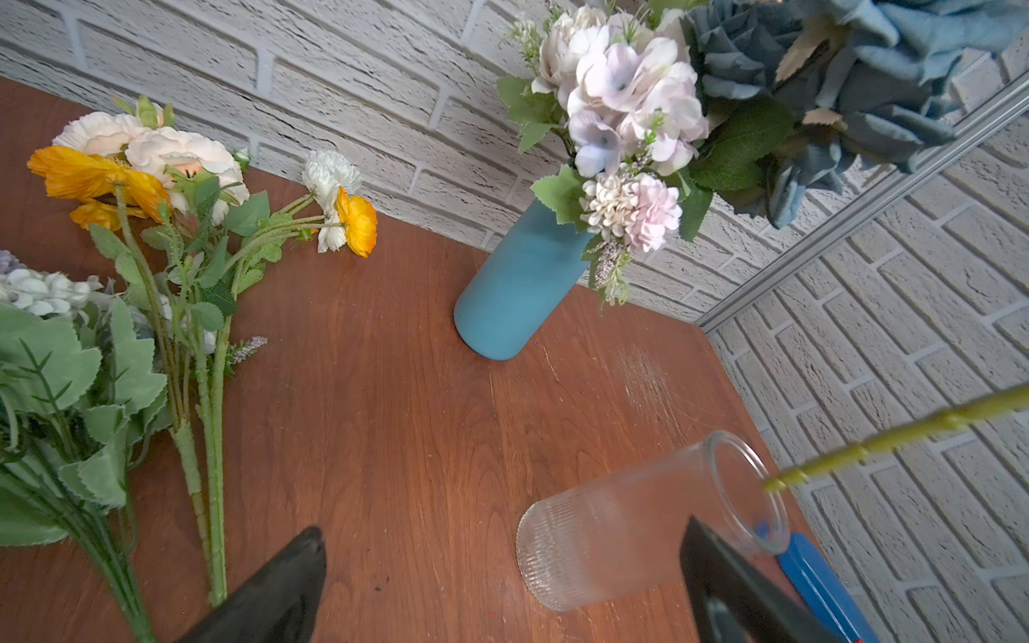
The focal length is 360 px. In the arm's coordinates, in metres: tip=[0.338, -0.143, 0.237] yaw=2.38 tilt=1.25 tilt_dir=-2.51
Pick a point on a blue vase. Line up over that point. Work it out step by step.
Blue vase: pixel (534, 266)
Spot straight below the gripper: (339, 634)
Error right in the picture ~ 0.080 m
Error up in the picture ~ 0.256 m
Picture right, in the arm's axes = (cos(yaw), sin(yaw)) = (cos(2.38), sin(2.38)) = (-0.724, 0.690)
Picture up, in the arm's axes = (-sin(yaw), cos(yaw)) = (-0.690, -0.724)
Move = error right * picture right + error up * picture up = 0.080 * (-0.724, 0.690) + 0.256 * (-0.690, -0.724) = (-0.235, -0.130) m
Goal = tip + move = (0.338, -0.143) + (-0.235, -0.130) = (0.103, -0.273) m
Length of the move = sqrt((-0.235)**2 + (-0.130)**2) = 0.269 m
Already lined up (within 0.02 m)? 0.269 >= 0.02, so no
